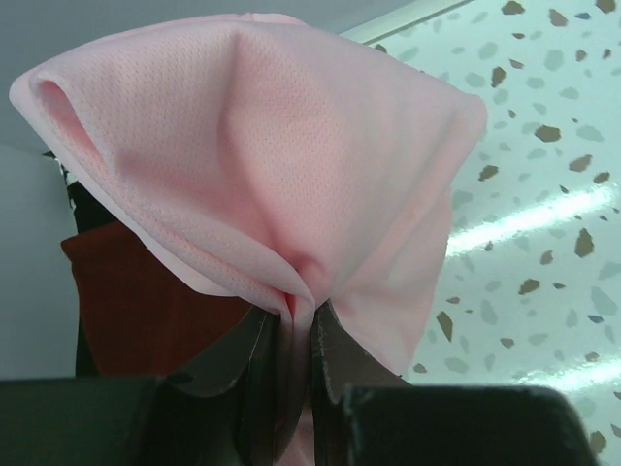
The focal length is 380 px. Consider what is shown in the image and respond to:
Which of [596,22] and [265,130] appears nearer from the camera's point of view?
[265,130]

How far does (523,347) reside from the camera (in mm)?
323

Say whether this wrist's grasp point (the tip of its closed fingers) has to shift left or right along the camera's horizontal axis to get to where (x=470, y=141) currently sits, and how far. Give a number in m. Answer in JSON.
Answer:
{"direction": "right", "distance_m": 0.078}

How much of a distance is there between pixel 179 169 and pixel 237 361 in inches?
2.43

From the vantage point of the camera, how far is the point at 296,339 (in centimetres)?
11.7

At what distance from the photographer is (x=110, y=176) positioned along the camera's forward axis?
102mm

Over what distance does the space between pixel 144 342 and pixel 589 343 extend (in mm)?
388

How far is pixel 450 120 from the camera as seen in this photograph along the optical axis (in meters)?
0.166

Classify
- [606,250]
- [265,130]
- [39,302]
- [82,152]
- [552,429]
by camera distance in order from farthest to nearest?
[39,302]
[606,250]
[265,130]
[82,152]
[552,429]

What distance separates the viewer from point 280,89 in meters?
0.122

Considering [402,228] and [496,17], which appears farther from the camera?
[496,17]

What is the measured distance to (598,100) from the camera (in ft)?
1.085

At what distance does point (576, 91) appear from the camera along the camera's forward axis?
335mm

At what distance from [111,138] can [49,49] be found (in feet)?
0.912

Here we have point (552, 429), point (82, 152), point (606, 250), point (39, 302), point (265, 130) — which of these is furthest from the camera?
point (39, 302)

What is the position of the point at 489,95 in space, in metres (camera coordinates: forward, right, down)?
(0.351, 0.162, -0.131)

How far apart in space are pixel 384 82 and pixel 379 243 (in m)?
0.065

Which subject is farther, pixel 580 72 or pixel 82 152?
pixel 580 72

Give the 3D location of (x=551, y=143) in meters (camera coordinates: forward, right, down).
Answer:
(0.335, 0.210, -0.083)

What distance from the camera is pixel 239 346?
0.295 ft

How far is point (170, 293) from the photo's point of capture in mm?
346

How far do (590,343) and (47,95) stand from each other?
38.9 cm

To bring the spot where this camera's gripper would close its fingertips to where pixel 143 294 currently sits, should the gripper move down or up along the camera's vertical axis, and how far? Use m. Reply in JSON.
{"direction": "down", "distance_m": 0.030}

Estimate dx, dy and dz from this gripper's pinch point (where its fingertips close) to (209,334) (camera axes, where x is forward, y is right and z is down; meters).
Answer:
(0.180, -0.085, 0.061)

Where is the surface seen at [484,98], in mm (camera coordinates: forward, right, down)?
(352, 157, -129)

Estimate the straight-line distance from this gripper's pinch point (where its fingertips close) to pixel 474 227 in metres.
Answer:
0.248

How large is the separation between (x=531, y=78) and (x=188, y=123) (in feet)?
1.152
